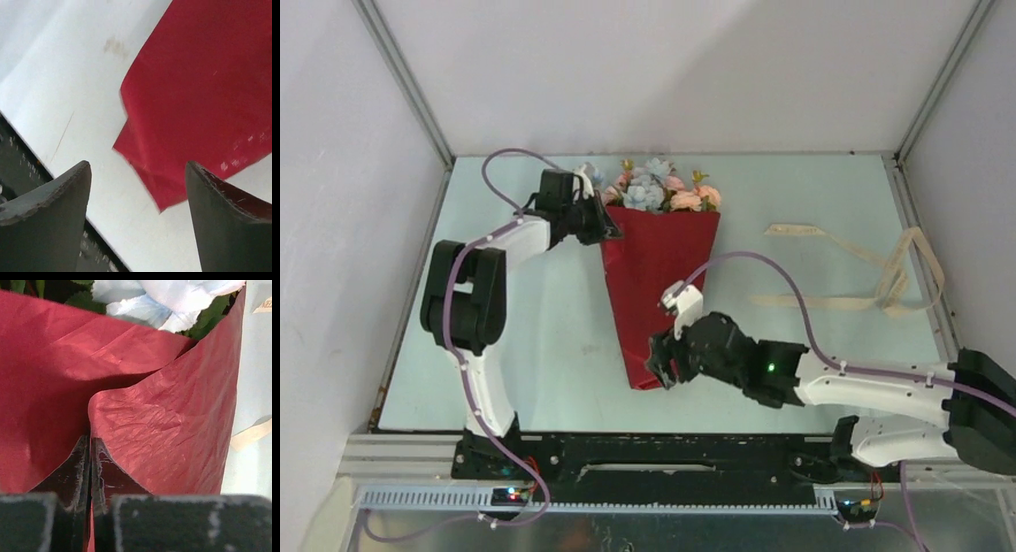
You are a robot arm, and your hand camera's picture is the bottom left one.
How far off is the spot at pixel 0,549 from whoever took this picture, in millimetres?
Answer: approximately 28 millimetres
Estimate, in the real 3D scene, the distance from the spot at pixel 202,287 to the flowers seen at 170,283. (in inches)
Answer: approximately 0.5 inches
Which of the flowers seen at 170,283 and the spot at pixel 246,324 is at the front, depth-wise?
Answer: the flowers seen at 170,283
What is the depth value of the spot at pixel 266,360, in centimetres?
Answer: approximately 44.4 centimetres
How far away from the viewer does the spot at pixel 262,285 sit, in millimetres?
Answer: approximately 397 millimetres
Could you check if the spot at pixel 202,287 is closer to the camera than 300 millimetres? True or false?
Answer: true
